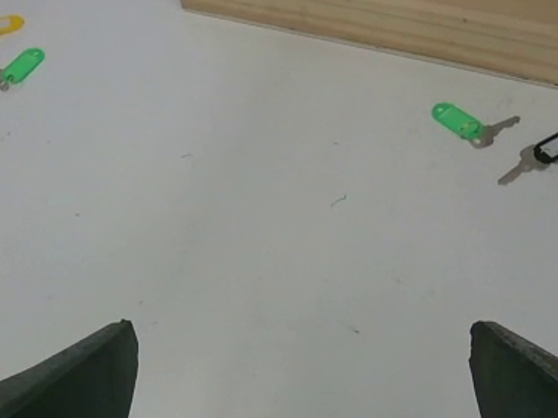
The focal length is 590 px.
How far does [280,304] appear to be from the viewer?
42.3 cm

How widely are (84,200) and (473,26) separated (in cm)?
35.2

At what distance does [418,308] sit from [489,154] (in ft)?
0.507

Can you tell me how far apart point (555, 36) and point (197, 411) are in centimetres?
40.4

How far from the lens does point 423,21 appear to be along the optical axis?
1.688 feet

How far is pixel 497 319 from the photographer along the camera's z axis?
0.403 meters

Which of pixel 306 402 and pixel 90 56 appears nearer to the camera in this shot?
pixel 306 402

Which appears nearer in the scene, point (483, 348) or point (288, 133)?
point (483, 348)

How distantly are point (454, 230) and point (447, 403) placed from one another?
13.5 centimetres

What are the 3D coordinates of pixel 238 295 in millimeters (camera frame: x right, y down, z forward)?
(-29, 64, 429)

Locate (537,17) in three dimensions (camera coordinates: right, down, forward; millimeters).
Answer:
(245, -181, 560)

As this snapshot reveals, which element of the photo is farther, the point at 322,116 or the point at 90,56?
the point at 90,56

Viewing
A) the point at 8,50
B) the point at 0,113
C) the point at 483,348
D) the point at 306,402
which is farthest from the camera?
the point at 8,50

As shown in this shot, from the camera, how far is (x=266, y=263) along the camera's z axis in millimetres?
442

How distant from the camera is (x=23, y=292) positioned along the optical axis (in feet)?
1.455

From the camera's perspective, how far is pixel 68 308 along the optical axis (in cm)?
43.3

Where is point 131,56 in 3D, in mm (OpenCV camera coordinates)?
(-138, -142, 575)

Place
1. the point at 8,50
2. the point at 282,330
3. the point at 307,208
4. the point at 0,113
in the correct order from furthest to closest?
the point at 8,50 → the point at 0,113 → the point at 307,208 → the point at 282,330

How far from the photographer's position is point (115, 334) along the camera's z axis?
133mm

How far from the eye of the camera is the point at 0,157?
51.8 cm

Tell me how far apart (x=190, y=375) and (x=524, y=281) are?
24.9 cm

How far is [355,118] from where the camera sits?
1.685 feet

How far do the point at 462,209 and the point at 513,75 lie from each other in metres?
0.151
